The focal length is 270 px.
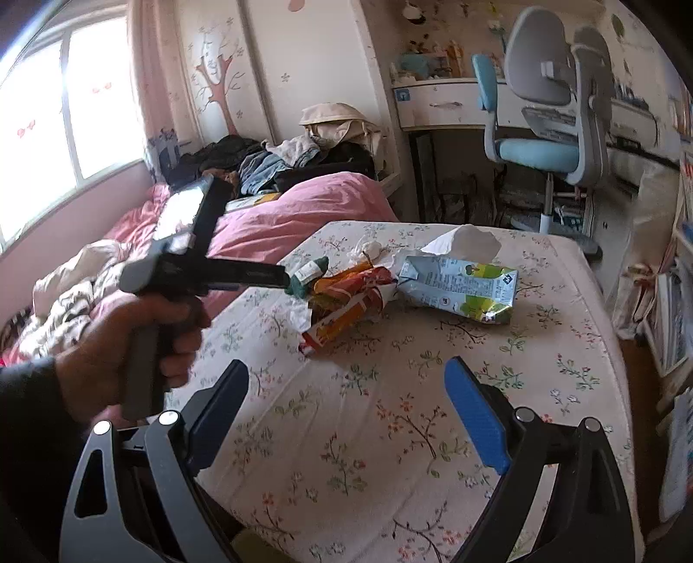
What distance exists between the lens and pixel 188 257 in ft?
0.519

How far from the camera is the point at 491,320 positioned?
220 millimetres

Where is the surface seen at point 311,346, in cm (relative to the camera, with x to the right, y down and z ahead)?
(-3.2, 5.1, 24.0)

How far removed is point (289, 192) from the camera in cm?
70.6

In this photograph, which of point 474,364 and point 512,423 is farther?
point 474,364

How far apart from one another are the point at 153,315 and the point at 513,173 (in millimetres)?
1543

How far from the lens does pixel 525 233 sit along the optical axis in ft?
1.168

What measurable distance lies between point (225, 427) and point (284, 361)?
0.593 feet

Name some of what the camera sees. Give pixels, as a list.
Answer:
- pale yellow bin (260, 550)

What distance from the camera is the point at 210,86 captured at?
1.085 m

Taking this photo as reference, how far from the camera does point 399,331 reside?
0.262m

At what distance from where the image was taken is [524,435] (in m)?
0.057

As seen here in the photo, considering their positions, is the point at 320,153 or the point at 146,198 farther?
the point at 146,198

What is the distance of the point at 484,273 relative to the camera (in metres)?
0.235

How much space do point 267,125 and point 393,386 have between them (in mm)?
1383

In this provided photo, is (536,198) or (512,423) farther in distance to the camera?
(536,198)

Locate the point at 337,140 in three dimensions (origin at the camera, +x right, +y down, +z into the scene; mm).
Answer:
(-35, -578, 913)

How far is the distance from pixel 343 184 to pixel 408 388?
0.584 m
